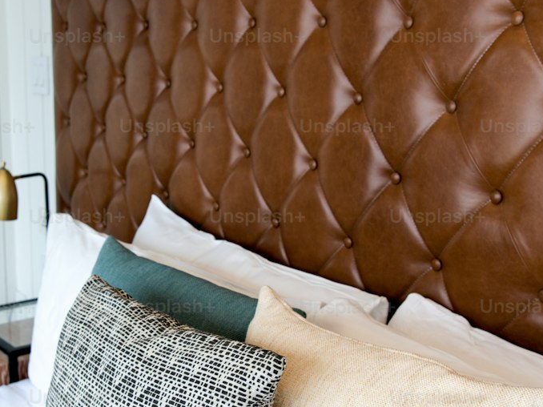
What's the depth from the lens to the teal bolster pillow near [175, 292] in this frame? 1.214m.
